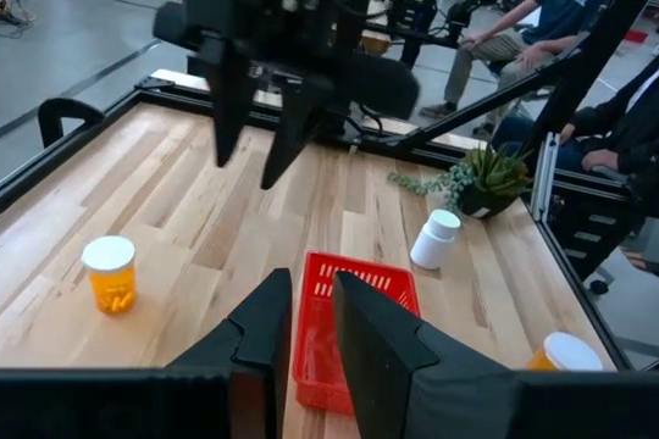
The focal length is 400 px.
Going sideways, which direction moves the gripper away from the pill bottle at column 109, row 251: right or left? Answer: right
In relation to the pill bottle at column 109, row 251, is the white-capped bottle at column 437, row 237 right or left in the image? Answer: right
